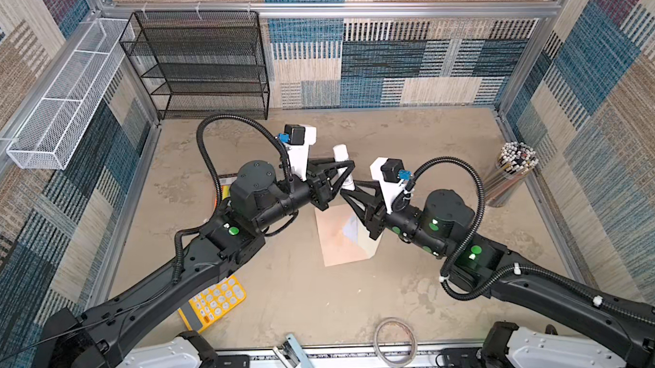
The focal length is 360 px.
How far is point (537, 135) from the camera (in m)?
1.084
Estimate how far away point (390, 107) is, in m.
1.270
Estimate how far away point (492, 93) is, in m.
1.226
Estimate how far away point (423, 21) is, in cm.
102.1
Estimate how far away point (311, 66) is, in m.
1.133
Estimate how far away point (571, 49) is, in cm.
92.8
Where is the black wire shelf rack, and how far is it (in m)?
(194, 62), 1.117 m
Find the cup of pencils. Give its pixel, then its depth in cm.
(516, 160), 86.2 cm
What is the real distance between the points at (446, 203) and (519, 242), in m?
0.527
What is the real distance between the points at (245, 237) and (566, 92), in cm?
90.8
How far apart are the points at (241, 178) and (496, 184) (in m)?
0.700
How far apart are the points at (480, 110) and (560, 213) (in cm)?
40.4
